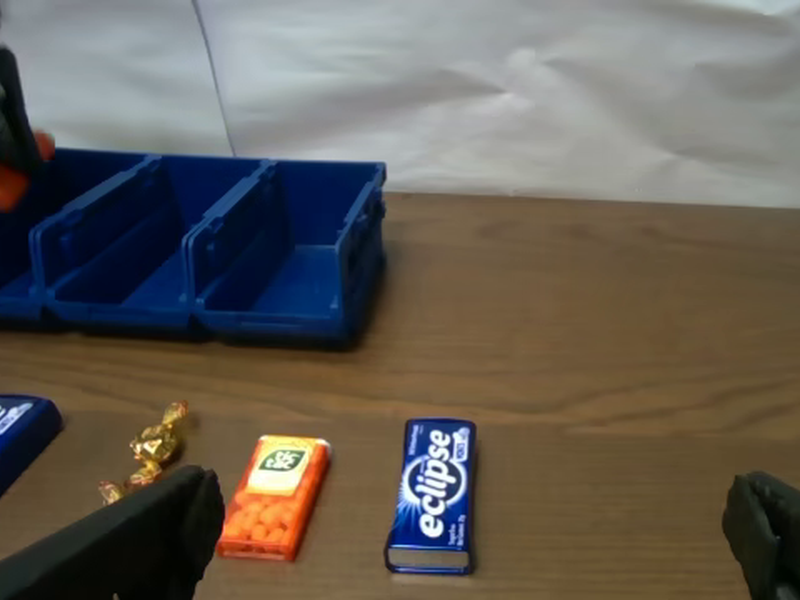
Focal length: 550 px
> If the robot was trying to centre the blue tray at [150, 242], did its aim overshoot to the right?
yes
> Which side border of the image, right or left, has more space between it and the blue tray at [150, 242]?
right
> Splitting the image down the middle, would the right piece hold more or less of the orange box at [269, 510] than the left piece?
less
